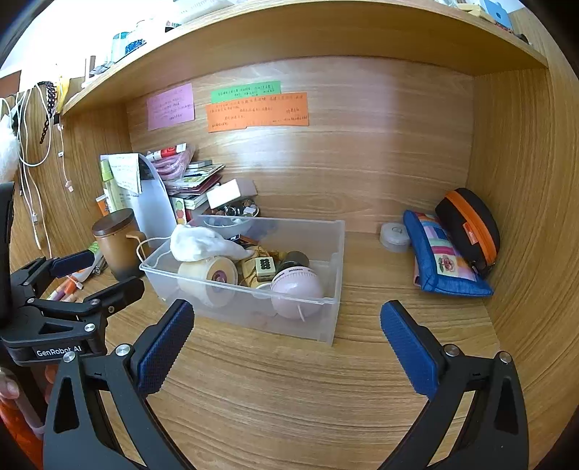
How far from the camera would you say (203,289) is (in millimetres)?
233

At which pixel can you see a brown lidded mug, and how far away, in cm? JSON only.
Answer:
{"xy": [115, 242], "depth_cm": 29.1}

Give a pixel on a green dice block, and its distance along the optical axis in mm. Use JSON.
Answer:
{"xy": [264, 265], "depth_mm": 292}

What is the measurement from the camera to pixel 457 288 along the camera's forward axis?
0.225 meters

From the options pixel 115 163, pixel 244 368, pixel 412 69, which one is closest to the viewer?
pixel 244 368

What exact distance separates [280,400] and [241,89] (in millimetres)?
478

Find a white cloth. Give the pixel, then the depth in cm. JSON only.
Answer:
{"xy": [202, 242], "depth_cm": 27.9}

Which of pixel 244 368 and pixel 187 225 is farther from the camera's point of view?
pixel 187 225

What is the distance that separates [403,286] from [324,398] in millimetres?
207

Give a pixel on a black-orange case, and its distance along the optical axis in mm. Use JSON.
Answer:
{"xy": [470, 227], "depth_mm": 230}

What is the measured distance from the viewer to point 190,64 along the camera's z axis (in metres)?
0.245

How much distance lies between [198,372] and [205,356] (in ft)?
0.076

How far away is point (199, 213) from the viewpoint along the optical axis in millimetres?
412

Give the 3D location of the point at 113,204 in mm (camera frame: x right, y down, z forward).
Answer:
(-360, -76, 362)

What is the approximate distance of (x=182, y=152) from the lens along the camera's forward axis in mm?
386

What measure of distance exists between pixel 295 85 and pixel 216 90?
15.9 cm

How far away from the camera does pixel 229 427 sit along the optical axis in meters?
0.151

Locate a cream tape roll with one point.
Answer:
[210,278]

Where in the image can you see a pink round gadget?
[296,289]

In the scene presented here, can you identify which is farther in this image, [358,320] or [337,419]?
[358,320]

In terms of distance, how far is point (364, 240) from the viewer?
41.8 cm

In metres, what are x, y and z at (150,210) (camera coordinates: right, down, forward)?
(-0.272, -0.062, 0.390)

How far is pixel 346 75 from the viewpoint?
0.293 m
